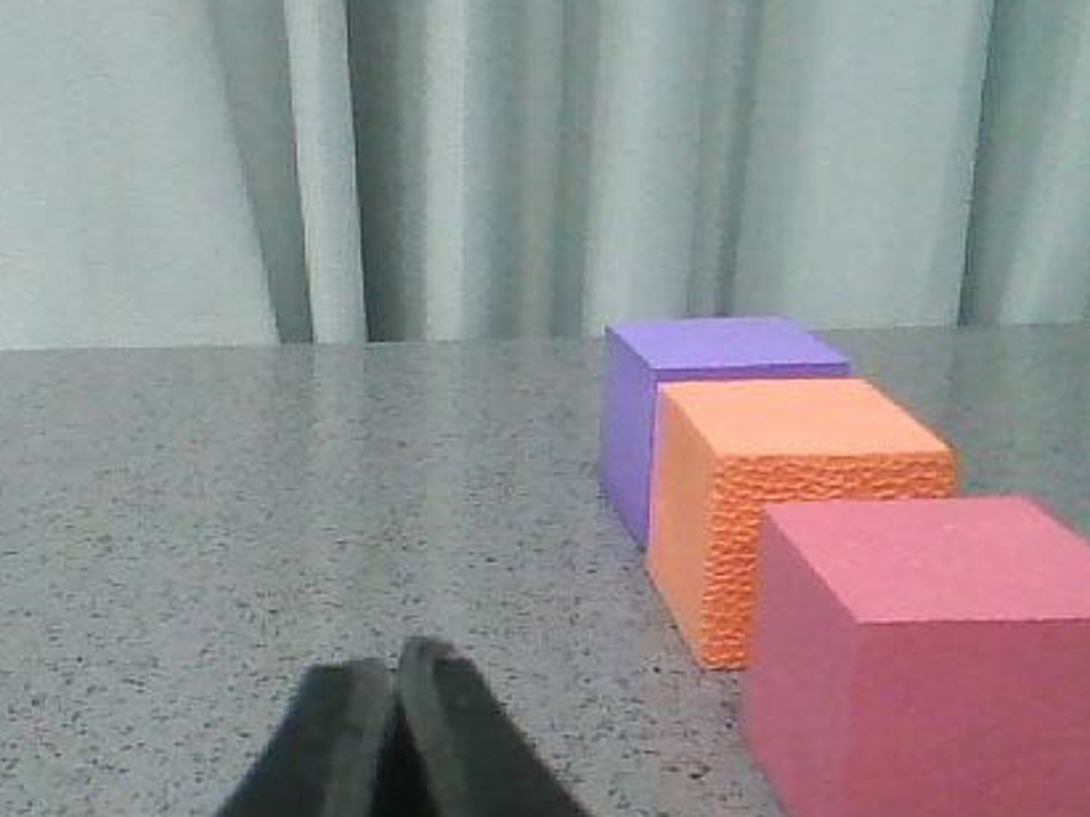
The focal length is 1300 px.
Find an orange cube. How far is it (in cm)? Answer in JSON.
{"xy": [741, 444], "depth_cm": 32.7}
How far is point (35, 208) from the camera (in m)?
0.641
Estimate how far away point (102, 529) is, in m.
0.434
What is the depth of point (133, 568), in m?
0.403
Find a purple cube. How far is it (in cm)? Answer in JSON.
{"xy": [653, 351], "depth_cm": 41.5}
